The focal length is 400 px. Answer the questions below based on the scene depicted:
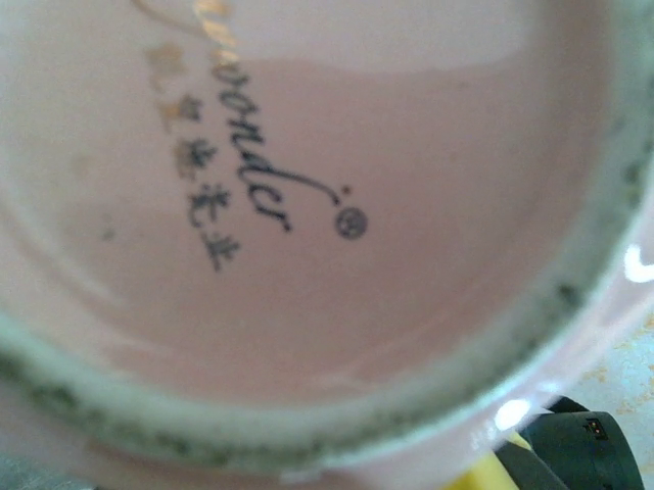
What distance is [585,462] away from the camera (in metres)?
0.200

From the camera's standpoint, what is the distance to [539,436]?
21.2 centimetres

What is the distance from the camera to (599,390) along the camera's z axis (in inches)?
21.83

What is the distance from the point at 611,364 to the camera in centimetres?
54.8

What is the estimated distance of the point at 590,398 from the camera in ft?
1.836

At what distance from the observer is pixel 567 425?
0.703 ft

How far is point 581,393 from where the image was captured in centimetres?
56.6
